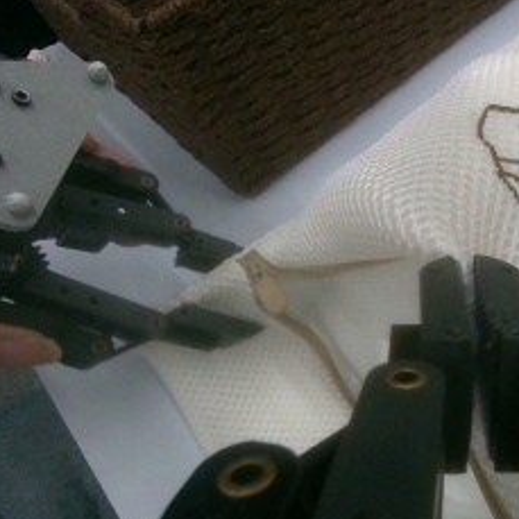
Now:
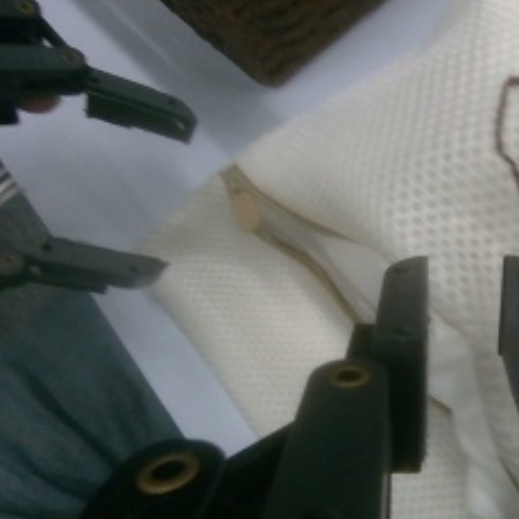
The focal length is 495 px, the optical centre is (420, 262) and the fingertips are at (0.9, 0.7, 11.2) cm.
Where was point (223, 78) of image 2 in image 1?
[202, 188]
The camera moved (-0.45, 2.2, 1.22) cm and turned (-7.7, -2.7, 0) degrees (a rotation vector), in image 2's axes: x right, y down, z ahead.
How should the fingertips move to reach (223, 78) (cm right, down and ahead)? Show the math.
Same point in image 1: (202, 188)
Lens distortion: small
Without the rotation = (202, 188) rotated by (7.7, 2.7, 0) degrees = (223, 120)
Shift in y = 120 - 78 = 42 px
Pixels from centre = 120 - 262 = -142 px
Depth = (focal length · move down - pixels from centre · move ahead) / shift = (495 · 2.2 - (-142) · 1.22) / 42 = (1089 - (-173.24)) / 42 = 1262.24 / 42 = 30.1 cm
Right of the camera ≈ -12.1 cm
Down from the camera ≈ -11.3 cm
Offset = (right, down, depth) - fingertips = (-12.1, -11.3, 30.1) - (0.9, 0.7, 11.2) = (-13.0, -12.0, 18.9) cm
Would the fingertips close on that exact spot? no
